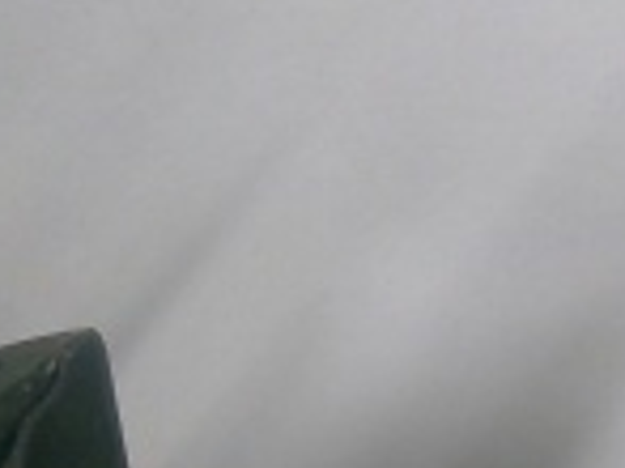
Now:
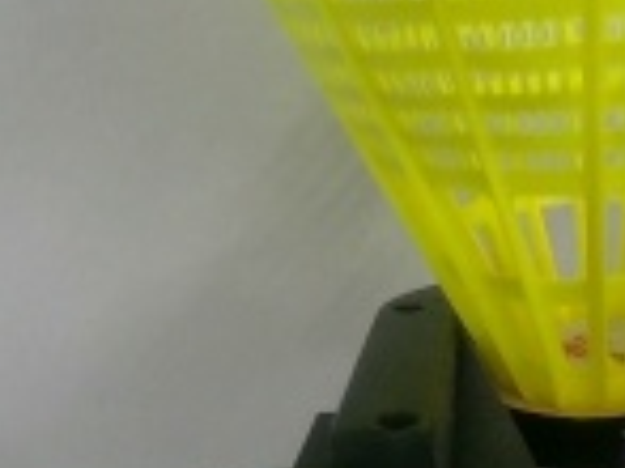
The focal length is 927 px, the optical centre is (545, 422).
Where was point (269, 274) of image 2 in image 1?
out of view
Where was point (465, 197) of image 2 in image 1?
out of view
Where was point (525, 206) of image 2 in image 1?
out of view
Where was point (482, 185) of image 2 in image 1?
out of view
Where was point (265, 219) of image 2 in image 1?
out of view
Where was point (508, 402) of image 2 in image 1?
out of view
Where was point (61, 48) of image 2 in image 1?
out of view
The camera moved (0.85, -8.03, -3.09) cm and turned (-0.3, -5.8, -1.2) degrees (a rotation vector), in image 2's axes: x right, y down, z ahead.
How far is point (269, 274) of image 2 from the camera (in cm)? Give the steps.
Same point in image 1: out of view, so can't triangulate
Depth by eye ~ 13.3 cm
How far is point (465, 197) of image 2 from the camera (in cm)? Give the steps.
Same point in image 1: out of view, so can't triangulate
Depth by eye ~ 8.3 cm
